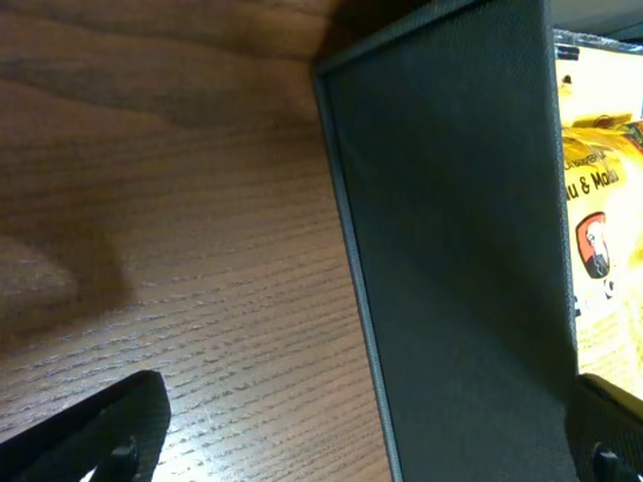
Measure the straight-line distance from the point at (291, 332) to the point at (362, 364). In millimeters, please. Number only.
35
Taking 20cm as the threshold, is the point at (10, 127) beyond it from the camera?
Nope.
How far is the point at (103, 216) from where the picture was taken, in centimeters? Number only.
11.8
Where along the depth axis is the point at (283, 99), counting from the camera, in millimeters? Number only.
139
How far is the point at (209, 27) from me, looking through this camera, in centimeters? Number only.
12.6
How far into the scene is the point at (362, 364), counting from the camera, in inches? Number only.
6.5
